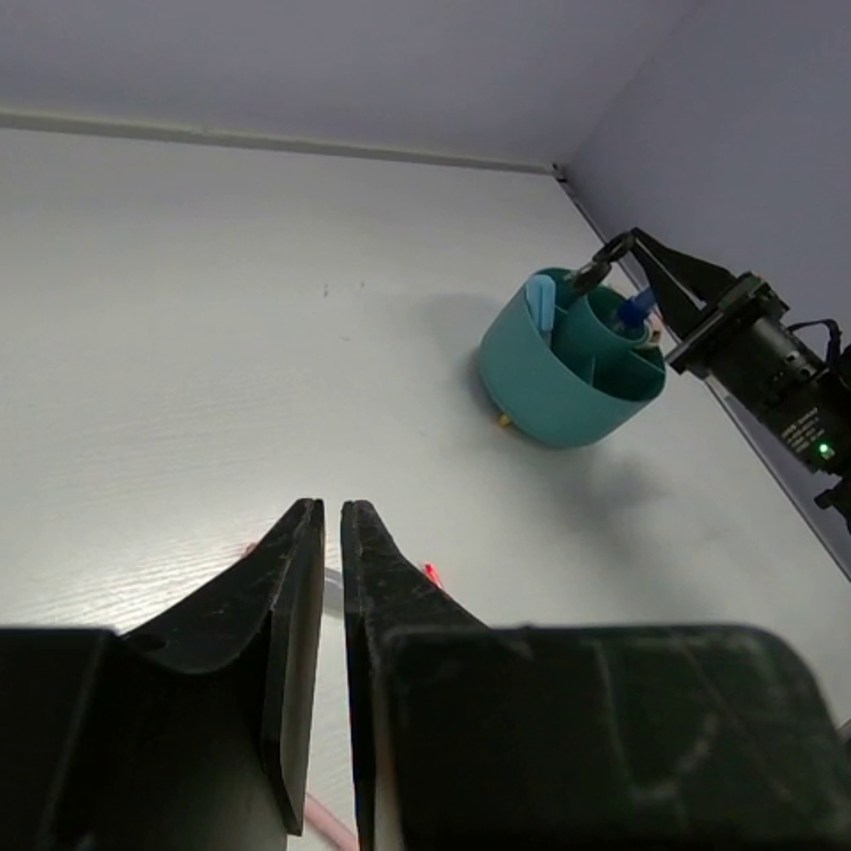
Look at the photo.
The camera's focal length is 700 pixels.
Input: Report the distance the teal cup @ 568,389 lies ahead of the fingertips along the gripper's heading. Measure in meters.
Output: 0.290
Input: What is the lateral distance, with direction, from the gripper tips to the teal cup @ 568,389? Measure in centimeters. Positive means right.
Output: 17.3
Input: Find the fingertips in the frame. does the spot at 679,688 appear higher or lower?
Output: lower
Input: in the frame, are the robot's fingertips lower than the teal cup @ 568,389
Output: yes
